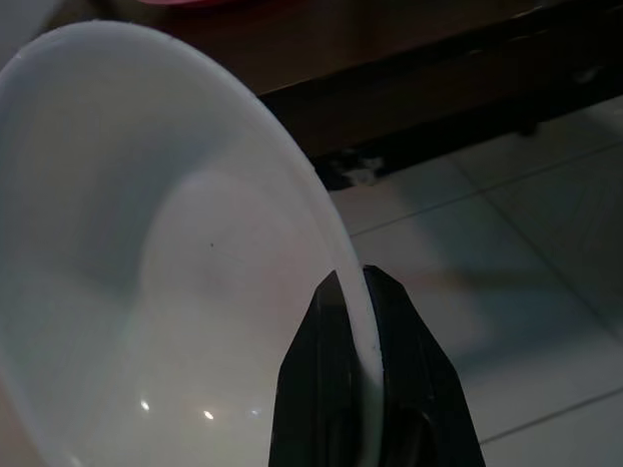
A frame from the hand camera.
Question: Does the spot at (231, 288) appear closer to the camera than the spot at (498, 338) in this picture?
Answer: yes

Question: how far is it the spot at (578, 263) to the spot at (64, 386)
Answer: 94.8 centimeters

Question: Camera-to-spot at (344, 304) range?
Answer: 7.7 centimeters

Question: Camera distance of the spot at (87, 75)?
Answer: 9.8 centimeters

Question: In terms of distance to the camera, which is greater: the spot at (200, 90) or the spot at (64, 386)?
Answer: the spot at (64, 386)

Question: How far is it from the spot at (200, 90) over to the spot at (231, 288)?
Answer: 6.3 centimeters

Question: Let me know whether the spot at (578, 263) is farther from the camera than 200 centimeters.
Answer: no

Question: I want to know how far the spot at (87, 75) is from the spot at (344, 304).
Answer: 8.2 centimeters

